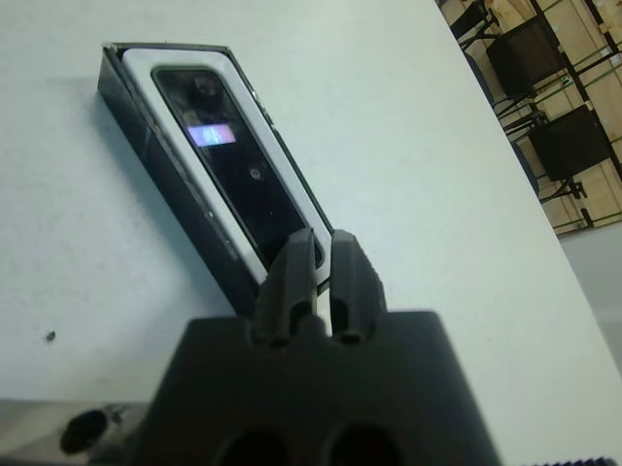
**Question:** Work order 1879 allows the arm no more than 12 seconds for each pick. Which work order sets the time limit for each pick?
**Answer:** It is work order 1879.

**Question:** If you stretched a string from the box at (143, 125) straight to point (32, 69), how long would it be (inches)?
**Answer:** Approximately 1.7 inches.

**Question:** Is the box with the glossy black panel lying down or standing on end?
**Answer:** Lying down

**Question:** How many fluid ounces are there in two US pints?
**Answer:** Two US pints contain 32 US fluid ounces.

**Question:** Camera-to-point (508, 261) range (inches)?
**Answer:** Approximately 13.1 inches.

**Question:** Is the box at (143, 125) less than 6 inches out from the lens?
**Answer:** Yes.

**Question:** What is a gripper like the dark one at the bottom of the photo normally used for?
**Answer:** It is used for grasping and holding objects so they can be moved.

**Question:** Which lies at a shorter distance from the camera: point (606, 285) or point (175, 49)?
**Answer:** Point (175, 49).

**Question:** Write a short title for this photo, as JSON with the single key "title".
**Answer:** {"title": "Gripper reaching towards a box with a glossy black panel"}

